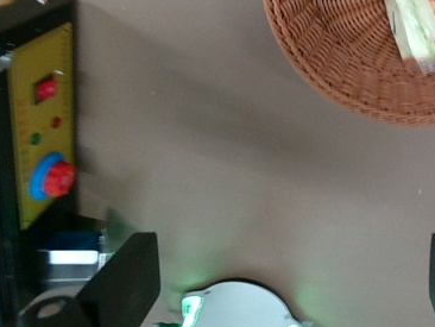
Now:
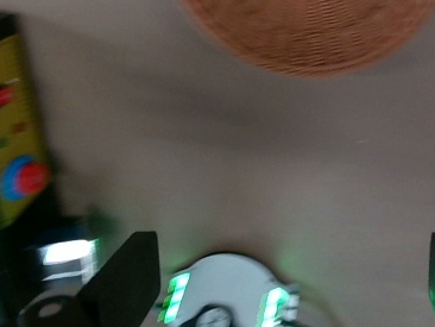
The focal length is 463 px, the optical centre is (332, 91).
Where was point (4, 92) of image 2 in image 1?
[49, 84]
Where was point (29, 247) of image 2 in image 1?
[41, 249]
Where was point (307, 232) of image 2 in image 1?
[336, 273]
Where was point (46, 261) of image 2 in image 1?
[56, 263]
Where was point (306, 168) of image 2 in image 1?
[352, 209]
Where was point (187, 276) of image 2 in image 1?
[200, 300]
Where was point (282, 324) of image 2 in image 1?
out of view
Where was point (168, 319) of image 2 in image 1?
out of view
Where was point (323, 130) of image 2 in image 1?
[381, 174]
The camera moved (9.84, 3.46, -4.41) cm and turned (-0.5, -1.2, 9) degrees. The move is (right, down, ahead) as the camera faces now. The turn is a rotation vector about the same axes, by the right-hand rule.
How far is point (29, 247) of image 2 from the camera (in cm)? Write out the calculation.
Match in image 1: (41, 249)
Lens distortion: small
Without the rotation = (41, 249) rotated by (0.5, 1.2, -9) degrees = (83, 285)
Disparity in x = 83 - 29 = 54 px
Pixels from centre = 83 - 332 = -249 px
Depth = (focal length × move right - pixels from centre × move ahead) / disparity = (463 × 9.84 - (-249) × (-4.41)) / 54 = (4555.92 - 1098.09) / 54 = 3457.83 / 54 = 64.0 cm
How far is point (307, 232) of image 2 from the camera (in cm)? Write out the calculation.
Match in image 1: (336, 273)
Lens distortion: small
Without the rotation = (336, 273) rotated by (0.5, 1.2, -9) degrees = (374, 265)
Disparity in x = 374 - 307 = 67 px
Pixels from centre = 374 - 332 = 42 px
Depth = (focal length × move right - pixels from centre × move ahead) / disparity = (463 × 9.84 - 42 × (-4.41)) / 67 = (4555.92 - (-185.22)) / 67 = 4741.14 / 67 = 70.8 cm
